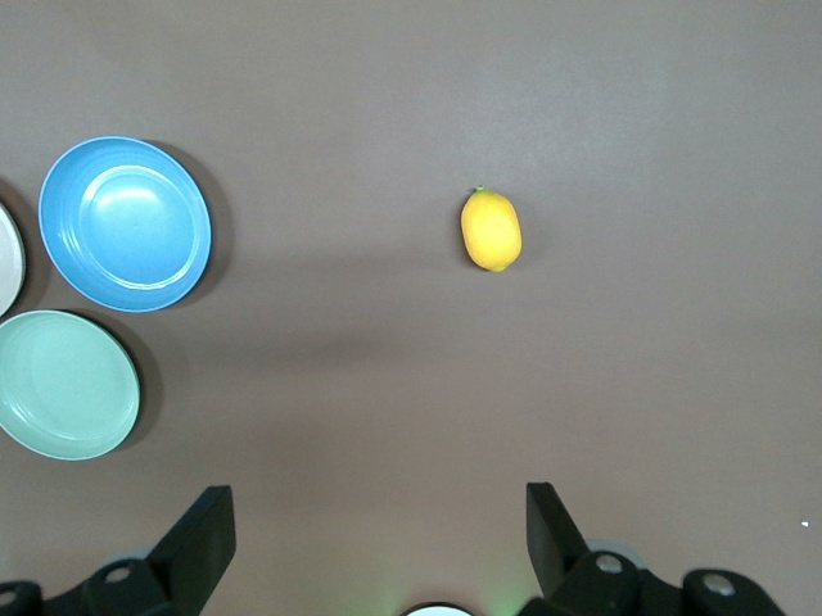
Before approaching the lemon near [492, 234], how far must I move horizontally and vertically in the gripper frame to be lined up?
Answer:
right: 94 mm, up: 97 mm
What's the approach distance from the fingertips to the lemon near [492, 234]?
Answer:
359 mm
